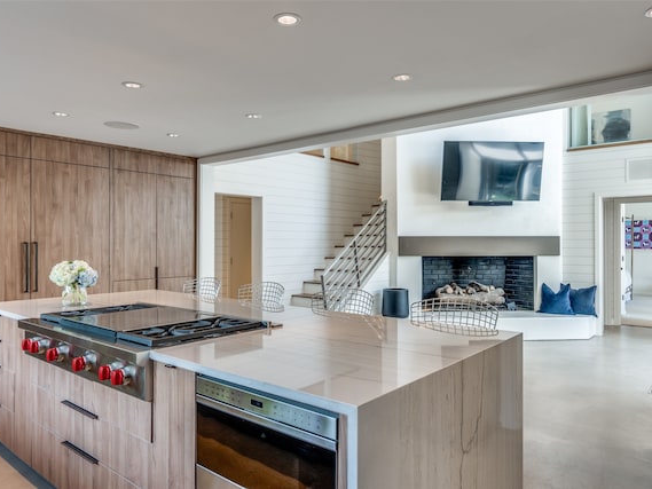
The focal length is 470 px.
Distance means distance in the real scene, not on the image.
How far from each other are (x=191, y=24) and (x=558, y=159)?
638cm

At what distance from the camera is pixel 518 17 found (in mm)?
2386

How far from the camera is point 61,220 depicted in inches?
198

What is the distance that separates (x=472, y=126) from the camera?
23.5 ft

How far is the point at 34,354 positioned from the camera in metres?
2.50

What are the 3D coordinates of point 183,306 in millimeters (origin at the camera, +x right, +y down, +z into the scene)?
(-974, 424, 3204)

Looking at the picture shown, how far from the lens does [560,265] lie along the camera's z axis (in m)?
7.24

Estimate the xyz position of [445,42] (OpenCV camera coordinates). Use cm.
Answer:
(67, -114, 269)

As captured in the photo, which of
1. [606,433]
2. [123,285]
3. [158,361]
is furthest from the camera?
[123,285]

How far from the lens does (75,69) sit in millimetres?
3046

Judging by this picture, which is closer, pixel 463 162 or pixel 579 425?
pixel 579 425

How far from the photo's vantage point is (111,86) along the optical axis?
3.40 metres

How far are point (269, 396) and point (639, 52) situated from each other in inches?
115

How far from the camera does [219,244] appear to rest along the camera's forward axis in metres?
8.21

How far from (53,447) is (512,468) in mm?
2348

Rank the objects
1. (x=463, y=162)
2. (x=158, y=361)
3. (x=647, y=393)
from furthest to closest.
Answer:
(x=463, y=162), (x=647, y=393), (x=158, y=361)

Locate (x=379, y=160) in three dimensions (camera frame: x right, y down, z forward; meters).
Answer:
(1.09, -1.70, 9.60)

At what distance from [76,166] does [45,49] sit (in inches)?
106

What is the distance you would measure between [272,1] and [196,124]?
2548 millimetres

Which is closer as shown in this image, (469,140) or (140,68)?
(140,68)

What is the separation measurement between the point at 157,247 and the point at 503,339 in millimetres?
4778

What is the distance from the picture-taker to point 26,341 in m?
2.53

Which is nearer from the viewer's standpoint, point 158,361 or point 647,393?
point 158,361
